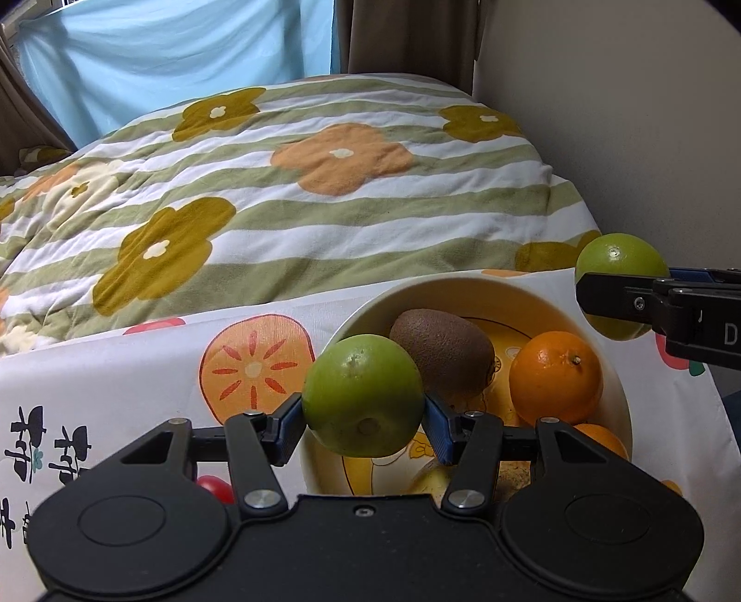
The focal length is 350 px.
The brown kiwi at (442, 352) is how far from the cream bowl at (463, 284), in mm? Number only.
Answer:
57
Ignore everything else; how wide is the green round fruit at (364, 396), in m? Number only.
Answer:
0.046
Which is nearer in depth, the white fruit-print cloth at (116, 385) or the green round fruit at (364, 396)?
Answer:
green round fruit
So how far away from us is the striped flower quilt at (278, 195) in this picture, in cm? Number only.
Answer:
58.0
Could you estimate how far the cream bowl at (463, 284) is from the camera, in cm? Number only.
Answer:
21.9
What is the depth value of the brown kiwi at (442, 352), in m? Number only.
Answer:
0.187
